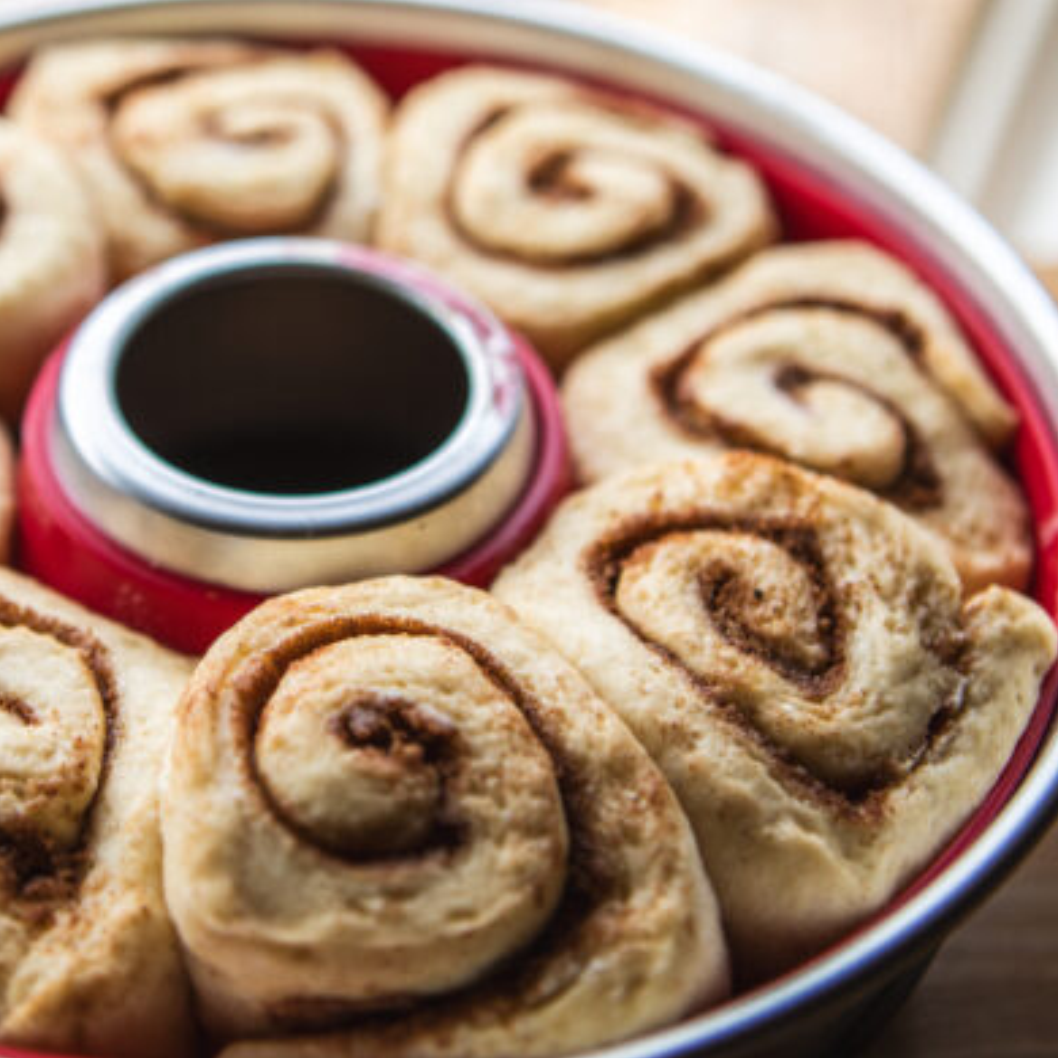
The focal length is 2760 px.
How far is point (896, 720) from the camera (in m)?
0.363
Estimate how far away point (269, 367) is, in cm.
42.5
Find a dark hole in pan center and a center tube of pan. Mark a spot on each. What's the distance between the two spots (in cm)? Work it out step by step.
Dark hole in pan center: at (291, 381), depth ≈ 42.8 cm
Center tube of pan: at (294, 419), depth ≈ 43.4 cm
Gap in the image plane ≈ 0.6 cm
Depth gap = 43.4 − 42.8 = 0.6 cm
Straight-line distance = √(gap in the image plane² + depth gap²) = √(0.6² + 0.6²) = 0.8 cm
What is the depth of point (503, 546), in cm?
38.8
